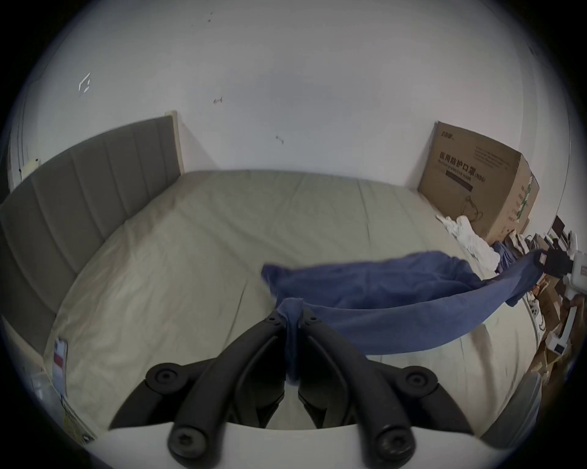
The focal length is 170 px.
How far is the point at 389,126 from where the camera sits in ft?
2.421

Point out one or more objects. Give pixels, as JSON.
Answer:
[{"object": "cloth", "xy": [374, 291]}]

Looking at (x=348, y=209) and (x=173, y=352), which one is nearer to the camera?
(x=173, y=352)

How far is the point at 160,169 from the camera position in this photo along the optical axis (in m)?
0.638

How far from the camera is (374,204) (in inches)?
25.82

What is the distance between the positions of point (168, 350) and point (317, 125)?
999 millimetres

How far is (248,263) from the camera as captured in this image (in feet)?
1.191

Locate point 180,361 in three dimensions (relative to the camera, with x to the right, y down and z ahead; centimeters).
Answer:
(-17.5, 19.6, 18.4)

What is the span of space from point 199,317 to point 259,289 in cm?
12.3

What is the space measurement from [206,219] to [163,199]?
1.054 feet

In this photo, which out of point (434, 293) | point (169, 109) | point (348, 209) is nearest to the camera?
point (434, 293)

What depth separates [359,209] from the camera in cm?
60.1

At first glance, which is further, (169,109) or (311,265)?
(169,109)

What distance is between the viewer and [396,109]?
670 millimetres

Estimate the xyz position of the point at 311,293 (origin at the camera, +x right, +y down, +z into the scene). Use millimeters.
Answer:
(32, 106, 305)

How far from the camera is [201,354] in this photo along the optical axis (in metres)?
0.203

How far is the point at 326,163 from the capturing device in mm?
896

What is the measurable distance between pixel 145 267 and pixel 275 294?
320 millimetres
